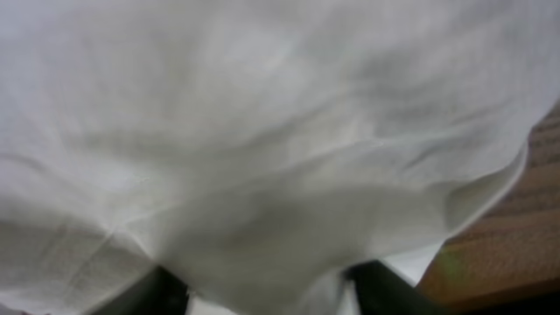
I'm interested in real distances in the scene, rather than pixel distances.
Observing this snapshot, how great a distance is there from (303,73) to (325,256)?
5.6cm

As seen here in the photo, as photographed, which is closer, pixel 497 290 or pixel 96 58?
pixel 96 58

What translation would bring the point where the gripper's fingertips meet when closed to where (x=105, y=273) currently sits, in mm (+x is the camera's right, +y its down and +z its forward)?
(-64, 9, 10)

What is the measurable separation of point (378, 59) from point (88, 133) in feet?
0.251

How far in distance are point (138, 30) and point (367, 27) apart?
1.96 inches

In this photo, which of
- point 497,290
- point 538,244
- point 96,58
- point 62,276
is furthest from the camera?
point 497,290

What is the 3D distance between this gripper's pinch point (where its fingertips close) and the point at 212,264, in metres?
0.021

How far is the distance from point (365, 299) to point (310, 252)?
2.0 centimetres

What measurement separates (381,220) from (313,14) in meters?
0.064

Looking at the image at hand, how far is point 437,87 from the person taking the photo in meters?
0.074

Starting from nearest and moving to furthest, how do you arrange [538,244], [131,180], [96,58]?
1. [96,58]
2. [131,180]
3. [538,244]

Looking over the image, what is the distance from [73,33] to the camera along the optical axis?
60mm

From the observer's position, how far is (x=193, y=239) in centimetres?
9.0

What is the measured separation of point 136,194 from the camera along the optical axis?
8.7 cm

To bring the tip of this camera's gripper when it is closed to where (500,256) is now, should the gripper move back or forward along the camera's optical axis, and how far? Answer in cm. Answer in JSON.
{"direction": "forward", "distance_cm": 4.2}

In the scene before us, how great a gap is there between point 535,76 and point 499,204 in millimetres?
60

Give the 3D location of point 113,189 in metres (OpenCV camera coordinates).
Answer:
(-0.050, 0.010, 0.086)

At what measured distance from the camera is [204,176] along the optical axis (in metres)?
0.084

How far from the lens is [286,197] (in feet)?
0.285

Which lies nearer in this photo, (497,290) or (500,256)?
(500,256)

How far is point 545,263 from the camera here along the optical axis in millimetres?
145

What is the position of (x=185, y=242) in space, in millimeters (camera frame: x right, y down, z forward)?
(-29, 27, 90)

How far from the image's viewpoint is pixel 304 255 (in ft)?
0.292

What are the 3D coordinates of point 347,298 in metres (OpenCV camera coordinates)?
(0.023, 0.046, 0.092)

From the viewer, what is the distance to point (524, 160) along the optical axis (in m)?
0.098

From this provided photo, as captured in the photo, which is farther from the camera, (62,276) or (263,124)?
(62,276)

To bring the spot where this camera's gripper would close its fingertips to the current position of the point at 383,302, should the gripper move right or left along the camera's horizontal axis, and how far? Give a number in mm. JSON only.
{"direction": "right", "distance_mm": 26}
